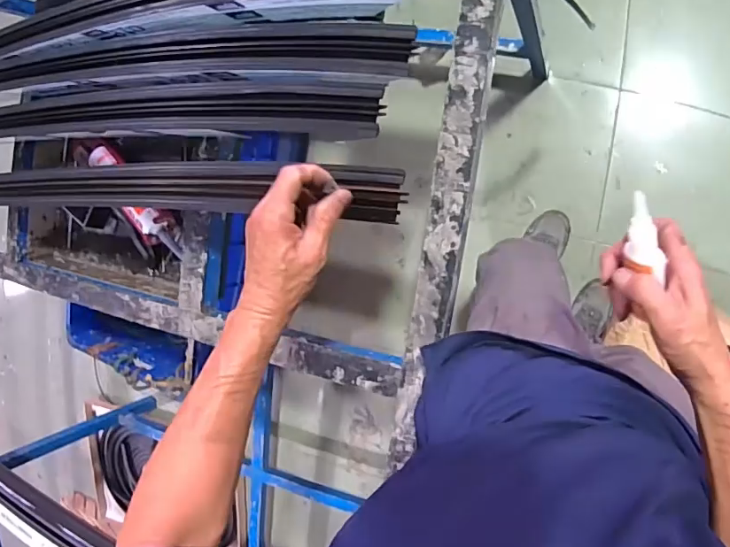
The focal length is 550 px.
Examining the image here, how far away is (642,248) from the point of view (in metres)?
0.366

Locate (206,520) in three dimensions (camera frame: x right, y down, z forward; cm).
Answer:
(-12.8, 19.1, 38.5)

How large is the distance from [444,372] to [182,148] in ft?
1.743

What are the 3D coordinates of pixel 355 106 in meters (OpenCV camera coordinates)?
(-0.010, -0.166, 0.525)

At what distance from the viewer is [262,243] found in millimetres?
447

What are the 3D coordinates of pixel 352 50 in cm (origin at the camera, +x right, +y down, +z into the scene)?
(-1.5, -23.0, 52.9)

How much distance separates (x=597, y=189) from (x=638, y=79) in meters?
0.322

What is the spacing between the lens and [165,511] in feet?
1.214

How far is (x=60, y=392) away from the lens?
206.2 cm

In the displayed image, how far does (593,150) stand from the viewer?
49.55 inches

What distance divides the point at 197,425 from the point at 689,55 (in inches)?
55.55

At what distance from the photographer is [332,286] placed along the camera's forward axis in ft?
5.178

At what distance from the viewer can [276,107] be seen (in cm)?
56.7

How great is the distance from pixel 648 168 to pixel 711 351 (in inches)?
40.64

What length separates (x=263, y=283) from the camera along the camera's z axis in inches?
17.70

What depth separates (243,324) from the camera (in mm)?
456
